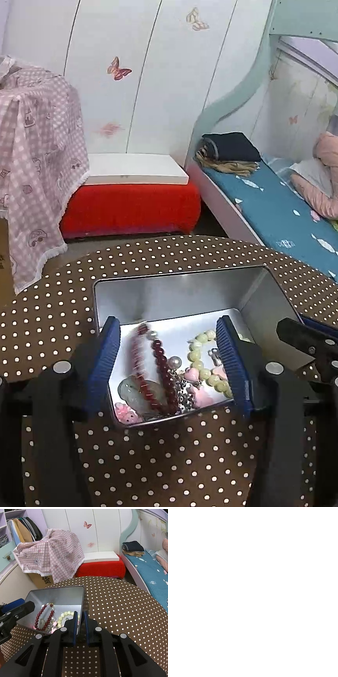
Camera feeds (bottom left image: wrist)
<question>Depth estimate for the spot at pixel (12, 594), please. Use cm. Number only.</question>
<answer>55.1</answer>
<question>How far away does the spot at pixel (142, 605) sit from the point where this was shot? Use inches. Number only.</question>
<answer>6.5</answer>
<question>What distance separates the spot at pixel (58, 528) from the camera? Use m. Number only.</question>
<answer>0.918</answer>
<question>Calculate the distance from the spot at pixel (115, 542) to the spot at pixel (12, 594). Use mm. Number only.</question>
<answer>1599</answer>
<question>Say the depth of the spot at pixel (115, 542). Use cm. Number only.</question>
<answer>106.8</answer>
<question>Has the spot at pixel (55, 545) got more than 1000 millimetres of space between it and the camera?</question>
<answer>No.</answer>
